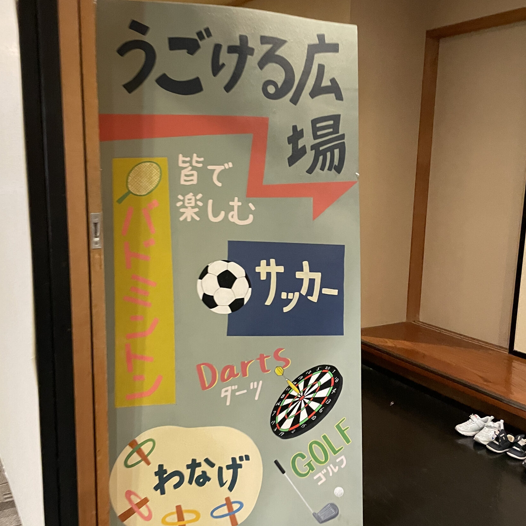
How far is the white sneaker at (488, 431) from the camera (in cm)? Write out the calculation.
Edge pixels: (500, 420), (479, 443)
True span parallel to the image plane ~ 15.5 cm
Apparent span = sqrt((500 - 479)**2 + (443 - 420)**2) = 31 px
Focal length ~ 610 px
Depth = focal length * true span / apparent span = 610 * 15.5 / 31 = 305.0 cm
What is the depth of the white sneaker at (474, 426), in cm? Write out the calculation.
Edge pixels: (464, 435), (491, 416)
True span parallel to the image plane ~ 17.2 cm
Apparent span = sqrt((491 - 464)**2 + (435 - 416)**2) = 33 px
Depth = focal length * true span / apparent span = 610 * 17.2 / 33 = 317.9 cm
